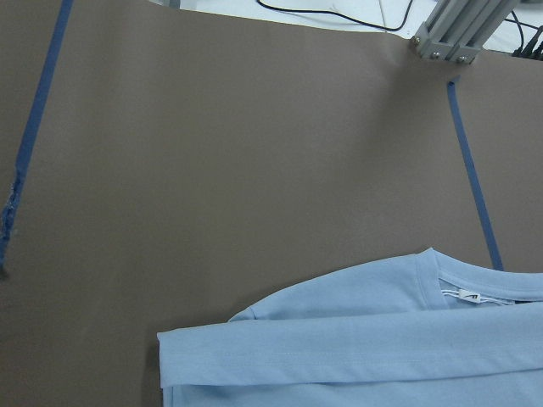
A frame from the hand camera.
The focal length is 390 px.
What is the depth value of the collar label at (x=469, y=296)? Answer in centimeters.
Depth: 32.9 centimeters.

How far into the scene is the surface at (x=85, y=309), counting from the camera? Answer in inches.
Somewhere near 10.7 inches.

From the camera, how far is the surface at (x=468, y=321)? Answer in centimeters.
Somewhere near 31.7 centimeters.

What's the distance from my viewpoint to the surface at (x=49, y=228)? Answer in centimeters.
Somewhere near 28.9 centimeters.

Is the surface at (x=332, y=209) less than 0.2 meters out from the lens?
No.

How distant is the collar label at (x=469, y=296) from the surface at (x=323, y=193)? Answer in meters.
~0.148 meters

